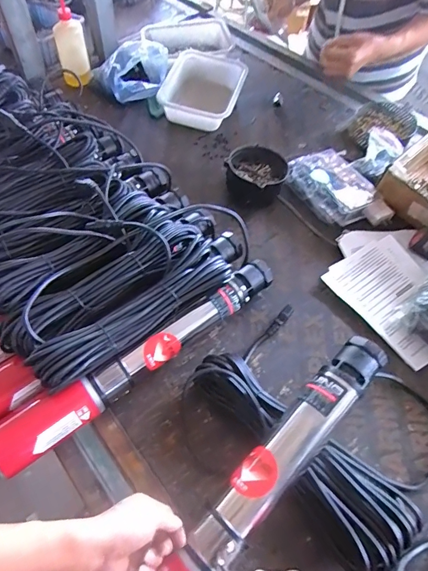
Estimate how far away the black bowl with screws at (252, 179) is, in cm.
83.6
